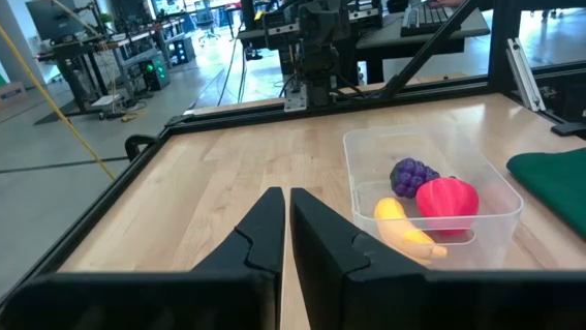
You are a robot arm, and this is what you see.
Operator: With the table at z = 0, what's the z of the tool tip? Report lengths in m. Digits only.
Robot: 0.213
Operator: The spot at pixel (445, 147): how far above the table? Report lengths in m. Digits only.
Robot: 0.029
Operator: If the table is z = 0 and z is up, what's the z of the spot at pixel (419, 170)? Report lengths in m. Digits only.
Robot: 0.052
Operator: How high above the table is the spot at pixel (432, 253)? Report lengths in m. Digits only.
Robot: 0.031
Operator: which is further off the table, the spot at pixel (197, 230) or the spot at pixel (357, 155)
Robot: spot at pixel (357, 155)
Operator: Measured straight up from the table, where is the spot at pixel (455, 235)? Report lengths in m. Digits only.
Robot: 0.039
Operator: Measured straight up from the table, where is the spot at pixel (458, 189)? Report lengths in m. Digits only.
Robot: 0.056
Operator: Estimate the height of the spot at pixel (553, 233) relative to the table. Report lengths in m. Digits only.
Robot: 0.000
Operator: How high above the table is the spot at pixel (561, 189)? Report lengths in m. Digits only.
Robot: 0.019
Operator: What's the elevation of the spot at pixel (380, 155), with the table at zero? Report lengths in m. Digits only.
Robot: 0.030
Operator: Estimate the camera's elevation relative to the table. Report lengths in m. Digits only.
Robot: 0.279
